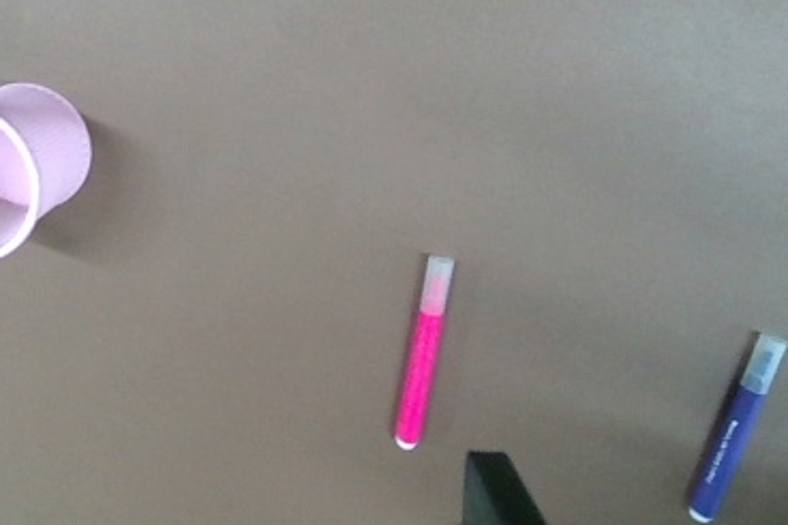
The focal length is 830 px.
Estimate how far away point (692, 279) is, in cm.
50.5
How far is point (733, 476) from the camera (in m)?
0.533
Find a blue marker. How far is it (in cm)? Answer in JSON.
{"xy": [748, 397], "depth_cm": 51.0}
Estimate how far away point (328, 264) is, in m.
0.529
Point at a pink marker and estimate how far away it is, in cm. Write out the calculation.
Position in the image: (425, 348)
Endpoints: (405, 449), (442, 257)
Span in pixels = sqrt((442 - 405)**2 + (449 - 257)**2) = 196 px
Actual span ~ 13.1 cm
Depth = focal length * actual span / span in pixels = 830 * 13.1 / 196 = 55.5 cm
